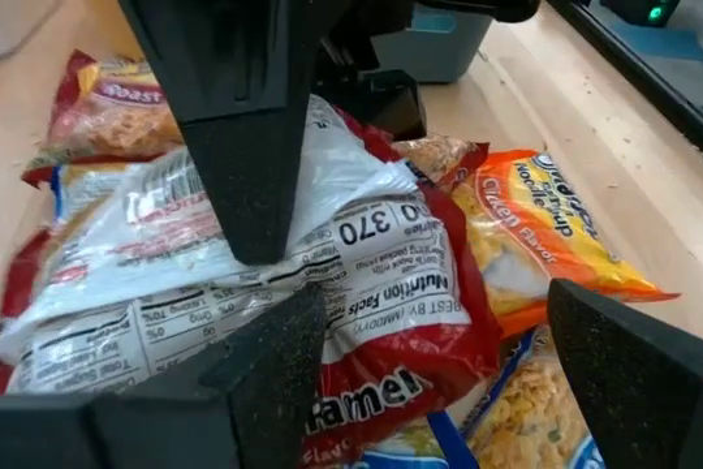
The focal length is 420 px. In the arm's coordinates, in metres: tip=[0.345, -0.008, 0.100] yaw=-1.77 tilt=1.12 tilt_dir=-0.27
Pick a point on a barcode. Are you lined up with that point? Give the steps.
Barcode: pixel (180, 175)
Spot straight below the gripper: (433, 309)
Offset right in the image ≈ -0.073 m
Offset up in the image ≈ 0.034 m
Image right, in the arm's axes = (cos(yaw), sin(yaw)) = (cos(-1.77), sin(-1.77)) = (-0.198, -0.980)
Image up, in the arm's axes = (-sin(yaw), cos(yaw)) = (0.980, -0.198)
Move = offset right · image right + offset up · image up = -0.073 · (-0.198, -0.980) + 0.034 · (0.980, -0.198) = (0.048, 0.065) m
Target = tip + move = (0.345, -0.008) + (0.048, 0.065) = (0.393, 0.057) m
Length of the move = √(0.048² + 0.065²) = 0.081 m
Lined up (within 0.02 m)? 0.081 ≥ 0.02, so no
